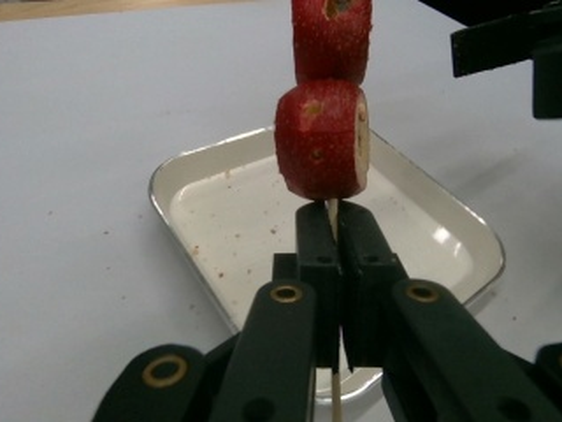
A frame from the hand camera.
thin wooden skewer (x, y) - [331, 210]
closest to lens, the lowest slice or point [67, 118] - the lowest slice
